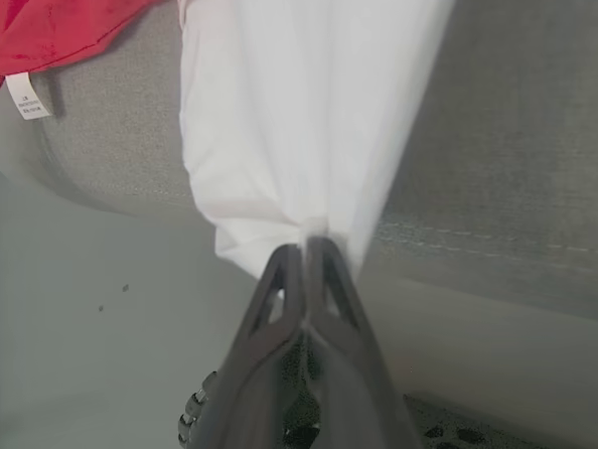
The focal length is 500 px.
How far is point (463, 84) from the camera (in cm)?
12.5
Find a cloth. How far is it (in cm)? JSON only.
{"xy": [318, 11], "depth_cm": 12.8}
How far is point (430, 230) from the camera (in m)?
0.141
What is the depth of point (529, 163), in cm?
11.7
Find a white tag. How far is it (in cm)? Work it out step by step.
Location: (27, 102)
Edge pixels: (13, 75), (37, 117)
Size in pixels = sqrt((37 - 13)^2 + (117 - 75)^2) = 48 px
Actual size ≈ 3.0 cm
Depth = focal length * actual size / size in pixels = 500 * 3.0 / 48 = 31.2 cm
